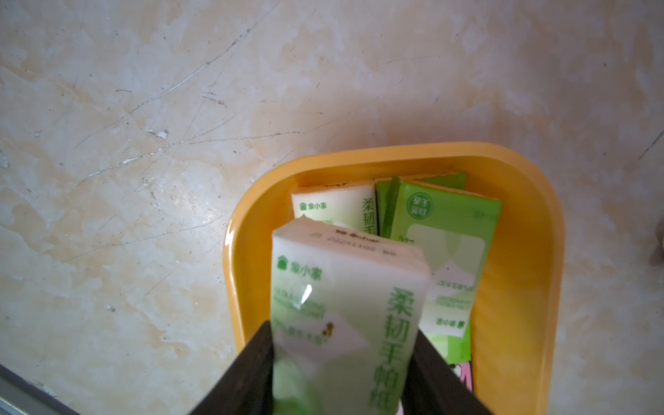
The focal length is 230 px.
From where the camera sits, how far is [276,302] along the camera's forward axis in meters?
0.08

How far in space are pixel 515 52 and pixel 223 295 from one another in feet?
0.88

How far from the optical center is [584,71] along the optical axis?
0.16m

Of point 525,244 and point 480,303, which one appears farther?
point 480,303

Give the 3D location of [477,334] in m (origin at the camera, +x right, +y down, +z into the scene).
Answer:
(0.110, 0.092, 0.177)

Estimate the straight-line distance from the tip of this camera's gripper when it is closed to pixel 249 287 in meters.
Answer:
0.06

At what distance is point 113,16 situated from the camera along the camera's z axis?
0.494 ft

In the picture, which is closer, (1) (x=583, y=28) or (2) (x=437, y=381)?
(2) (x=437, y=381)

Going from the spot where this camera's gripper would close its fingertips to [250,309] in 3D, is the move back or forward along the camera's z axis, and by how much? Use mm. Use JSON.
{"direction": "forward", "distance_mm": 30}

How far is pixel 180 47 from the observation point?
154 mm

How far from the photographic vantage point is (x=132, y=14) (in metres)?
0.15

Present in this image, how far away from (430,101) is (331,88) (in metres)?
0.07

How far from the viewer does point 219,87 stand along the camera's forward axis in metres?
0.16

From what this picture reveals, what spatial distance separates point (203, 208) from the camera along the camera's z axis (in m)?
0.17

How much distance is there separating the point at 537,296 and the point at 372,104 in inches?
5.56

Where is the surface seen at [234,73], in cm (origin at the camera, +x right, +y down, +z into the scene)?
(-6.6, -8.3, 15.7)

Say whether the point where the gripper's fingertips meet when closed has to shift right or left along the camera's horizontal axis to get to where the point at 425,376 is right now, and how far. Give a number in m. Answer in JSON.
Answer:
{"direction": "right", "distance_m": 0.027}

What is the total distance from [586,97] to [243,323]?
0.26 metres

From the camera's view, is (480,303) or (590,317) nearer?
(480,303)

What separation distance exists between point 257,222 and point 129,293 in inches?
5.99

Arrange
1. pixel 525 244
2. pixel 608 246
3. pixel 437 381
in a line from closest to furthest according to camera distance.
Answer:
pixel 437 381 → pixel 525 244 → pixel 608 246

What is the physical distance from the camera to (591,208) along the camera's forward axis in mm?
175

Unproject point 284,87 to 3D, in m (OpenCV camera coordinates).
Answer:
(-0.033, -0.075, 0.159)

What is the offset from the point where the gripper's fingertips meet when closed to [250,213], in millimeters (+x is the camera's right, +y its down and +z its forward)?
(-39, -47, 15)

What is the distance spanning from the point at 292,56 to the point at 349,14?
0.147 feet

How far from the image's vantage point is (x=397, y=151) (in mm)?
102

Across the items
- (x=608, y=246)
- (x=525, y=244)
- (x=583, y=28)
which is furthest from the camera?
(x=608, y=246)
